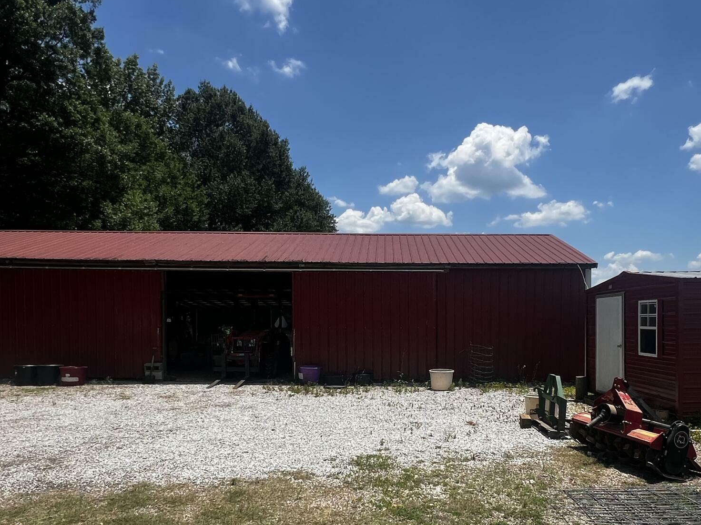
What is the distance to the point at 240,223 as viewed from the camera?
33.3m

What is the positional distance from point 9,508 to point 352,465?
132 inches

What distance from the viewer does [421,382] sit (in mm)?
13349

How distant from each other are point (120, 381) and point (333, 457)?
8909mm

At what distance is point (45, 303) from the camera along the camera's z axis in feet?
46.0

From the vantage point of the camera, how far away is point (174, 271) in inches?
558

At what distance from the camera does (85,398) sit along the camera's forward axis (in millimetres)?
11118

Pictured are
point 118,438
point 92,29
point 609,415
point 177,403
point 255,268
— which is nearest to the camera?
point 609,415

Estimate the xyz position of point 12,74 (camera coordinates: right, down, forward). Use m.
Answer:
(-13.59, -7.28, 24.41)

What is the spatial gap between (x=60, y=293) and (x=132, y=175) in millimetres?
14103

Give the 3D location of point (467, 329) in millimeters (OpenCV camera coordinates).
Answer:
(3116, 1855, 13587)

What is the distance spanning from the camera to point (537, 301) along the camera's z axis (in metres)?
13.6

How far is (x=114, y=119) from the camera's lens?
27660 mm

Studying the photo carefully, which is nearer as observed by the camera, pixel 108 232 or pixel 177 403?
pixel 177 403

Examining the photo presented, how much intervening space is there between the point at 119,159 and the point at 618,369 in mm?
22701

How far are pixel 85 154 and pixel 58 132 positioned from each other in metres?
1.21

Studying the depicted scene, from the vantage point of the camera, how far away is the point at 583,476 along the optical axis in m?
5.49

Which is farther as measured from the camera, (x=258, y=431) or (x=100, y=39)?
(x=100, y=39)

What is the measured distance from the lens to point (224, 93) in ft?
124

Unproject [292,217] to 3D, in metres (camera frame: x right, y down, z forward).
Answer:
(-3.52, -2.49, 36.01)

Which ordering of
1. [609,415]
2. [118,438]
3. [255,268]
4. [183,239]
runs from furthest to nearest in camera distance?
[183,239] > [255,268] > [118,438] > [609,415]

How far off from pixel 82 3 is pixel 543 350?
81.8 ft
